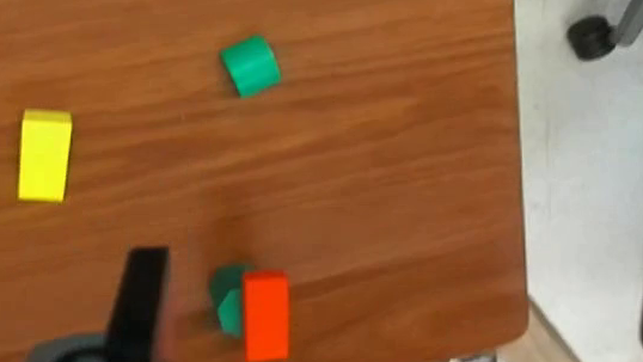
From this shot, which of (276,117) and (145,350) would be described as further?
(276,117)

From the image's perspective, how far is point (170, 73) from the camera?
1.860 feet

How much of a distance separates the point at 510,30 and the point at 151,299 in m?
0.520

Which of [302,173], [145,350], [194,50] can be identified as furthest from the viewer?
[302,173]

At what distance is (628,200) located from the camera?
1.610 metres

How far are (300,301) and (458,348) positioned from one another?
13.7 centimetres

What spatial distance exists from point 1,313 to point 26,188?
0.334 ft

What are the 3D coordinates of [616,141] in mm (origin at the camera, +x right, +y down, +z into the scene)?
(510, -69, 1563)

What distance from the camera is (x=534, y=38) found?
145.8cm

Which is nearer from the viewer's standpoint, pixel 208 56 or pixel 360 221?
pixel 208 56

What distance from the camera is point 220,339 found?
0.640m

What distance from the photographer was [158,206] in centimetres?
59.5

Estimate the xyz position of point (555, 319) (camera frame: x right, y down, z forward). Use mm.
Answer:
(431, 257, 1657)

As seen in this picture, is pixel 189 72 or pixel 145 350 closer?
pixel 145 350

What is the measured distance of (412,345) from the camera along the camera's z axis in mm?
681

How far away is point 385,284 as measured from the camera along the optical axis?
0.658 meters

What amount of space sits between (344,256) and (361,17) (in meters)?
0.174

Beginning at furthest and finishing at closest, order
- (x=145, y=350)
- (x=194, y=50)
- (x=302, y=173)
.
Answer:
(x=302, y=173)
(x=194, y=50)
(x=145, y=350)

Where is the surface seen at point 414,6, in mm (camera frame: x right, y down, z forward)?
(61, -116, 588)

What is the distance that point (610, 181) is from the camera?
158.7cm

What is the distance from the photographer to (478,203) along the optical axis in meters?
0.654

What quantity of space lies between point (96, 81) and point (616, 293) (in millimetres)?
1342

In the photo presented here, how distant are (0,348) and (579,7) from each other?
114.5cm
